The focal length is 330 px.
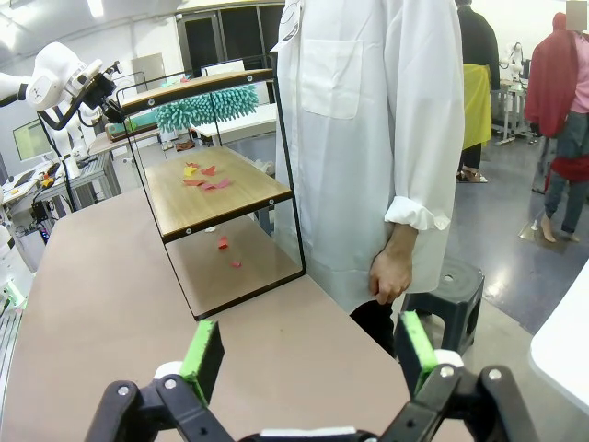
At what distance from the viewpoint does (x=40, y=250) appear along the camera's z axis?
2113 mm

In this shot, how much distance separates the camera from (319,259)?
2.177 ft

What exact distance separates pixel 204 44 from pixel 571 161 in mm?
6028

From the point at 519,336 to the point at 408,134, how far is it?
126.4 cm

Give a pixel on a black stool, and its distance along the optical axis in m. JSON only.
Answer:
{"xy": [451, 305], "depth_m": 1.027}

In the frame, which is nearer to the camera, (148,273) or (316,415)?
(316,415)

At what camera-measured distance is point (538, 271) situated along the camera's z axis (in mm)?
1523

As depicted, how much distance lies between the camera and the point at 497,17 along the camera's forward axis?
3.24m

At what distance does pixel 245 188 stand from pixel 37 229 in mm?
2511

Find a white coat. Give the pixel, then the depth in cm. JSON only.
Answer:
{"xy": [368, 138], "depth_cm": 53.3}

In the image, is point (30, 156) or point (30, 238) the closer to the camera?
point (30, 238)

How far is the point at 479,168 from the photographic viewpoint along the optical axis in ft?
9.40

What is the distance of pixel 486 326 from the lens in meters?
1.30

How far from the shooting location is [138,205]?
3.204 feet

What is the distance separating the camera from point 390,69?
1.557ft

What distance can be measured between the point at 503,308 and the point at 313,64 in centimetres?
146.7

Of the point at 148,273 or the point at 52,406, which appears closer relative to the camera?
the point at 52,406

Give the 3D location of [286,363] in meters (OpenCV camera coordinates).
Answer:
(-0.011, 0.180, 0.420)

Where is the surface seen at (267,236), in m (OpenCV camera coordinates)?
(-0.060, 0.016, 0.717)
